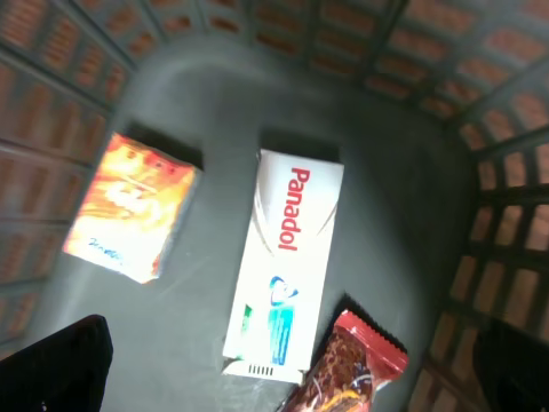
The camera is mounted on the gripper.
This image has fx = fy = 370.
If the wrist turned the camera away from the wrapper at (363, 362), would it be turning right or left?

left

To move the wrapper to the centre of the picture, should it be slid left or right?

left

